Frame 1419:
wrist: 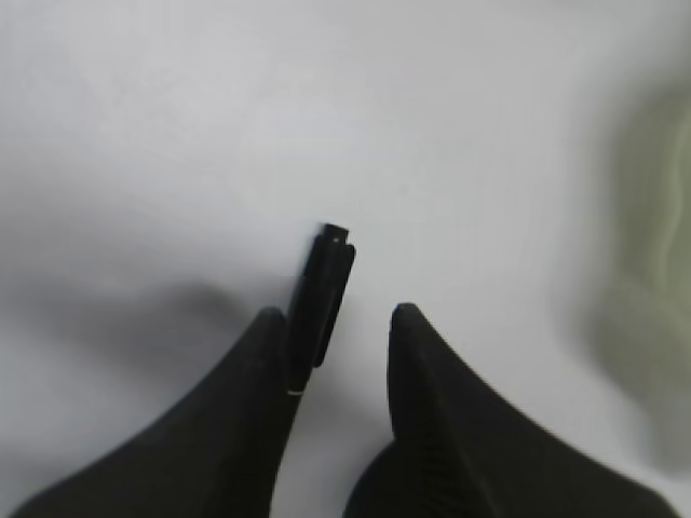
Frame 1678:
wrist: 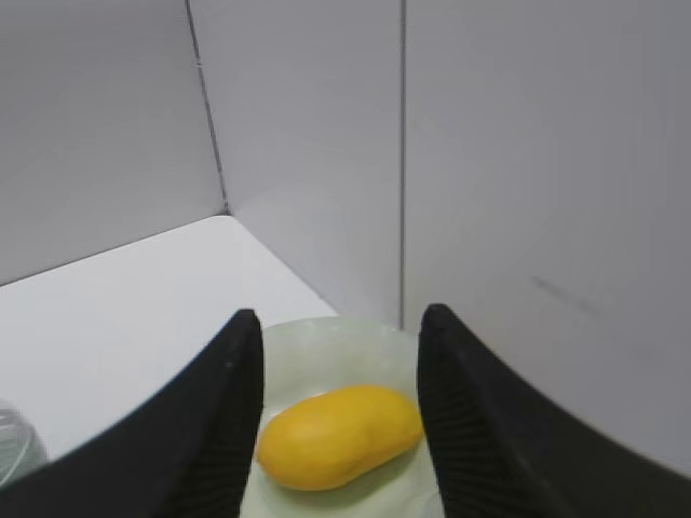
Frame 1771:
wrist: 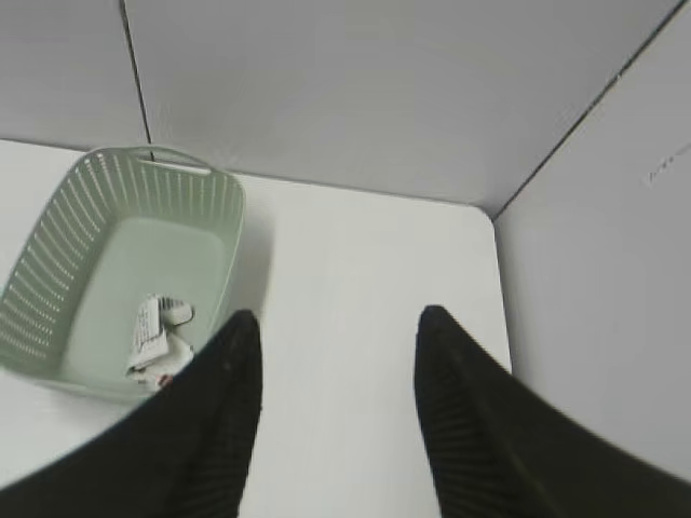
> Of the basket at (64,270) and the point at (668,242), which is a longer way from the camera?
the basket at (64,270)
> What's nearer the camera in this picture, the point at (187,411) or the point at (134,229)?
the point at (187,411)
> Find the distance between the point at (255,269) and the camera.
51.9 centimetres
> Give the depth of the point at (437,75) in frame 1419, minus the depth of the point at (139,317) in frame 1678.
-42.5 centimetres
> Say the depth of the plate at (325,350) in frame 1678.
46.6 centimetres
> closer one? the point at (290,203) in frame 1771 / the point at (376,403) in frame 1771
the point at (376,403) in frame 1771
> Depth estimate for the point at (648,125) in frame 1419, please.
19.1 centimetres
